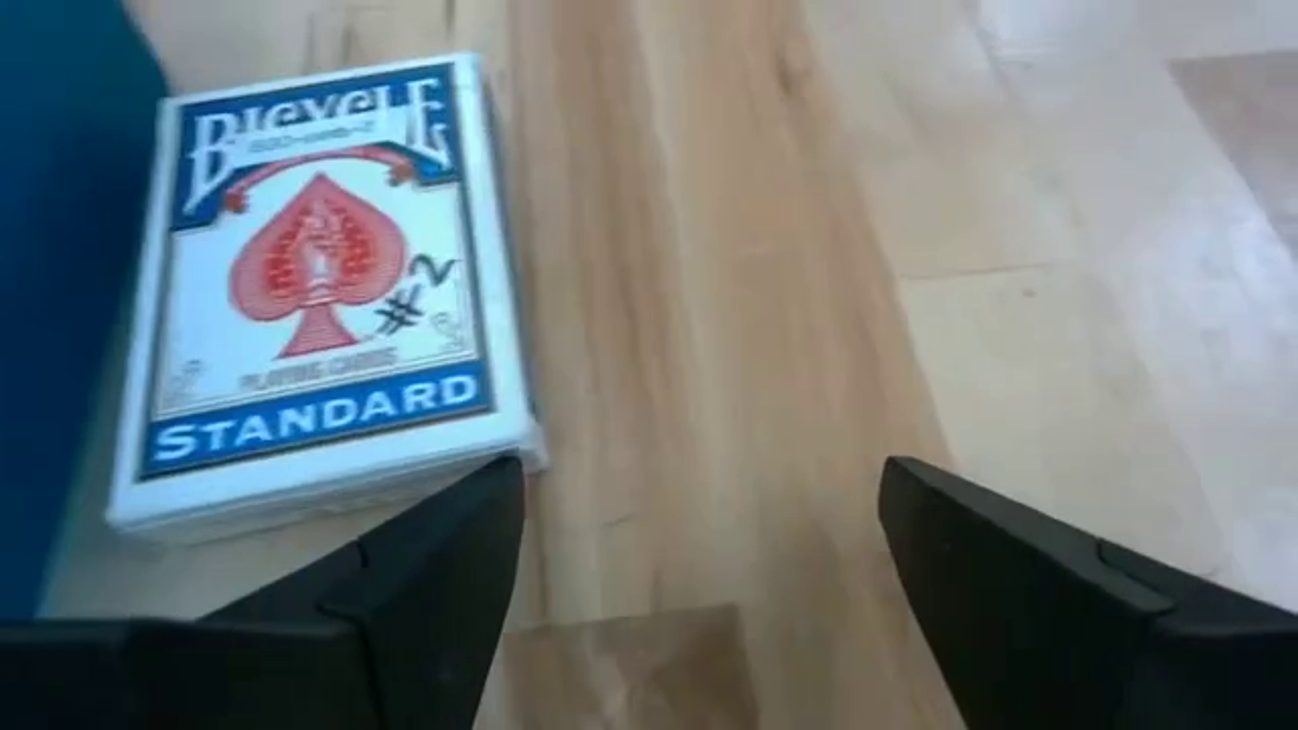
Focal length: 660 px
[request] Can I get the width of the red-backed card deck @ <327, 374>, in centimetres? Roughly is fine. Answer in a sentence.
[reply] The estimated width of the red-backed card deck @ <327, 374> is 6 centimetres.
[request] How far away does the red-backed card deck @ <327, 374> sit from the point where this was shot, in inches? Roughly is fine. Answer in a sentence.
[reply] The z-distance from the camera to the red-backed card deck @ <327, 374> is 4 inches.
